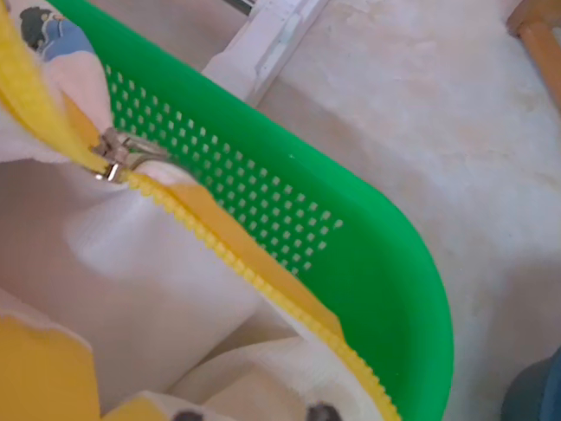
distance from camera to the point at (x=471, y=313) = 37.9cm
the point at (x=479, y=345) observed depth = 37.4cm
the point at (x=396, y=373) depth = 27.3cm
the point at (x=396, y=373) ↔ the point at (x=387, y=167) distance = 15.7cm
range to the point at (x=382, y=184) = 39.3cm
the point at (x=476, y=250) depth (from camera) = 39.2cm
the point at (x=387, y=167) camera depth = 39.7cm
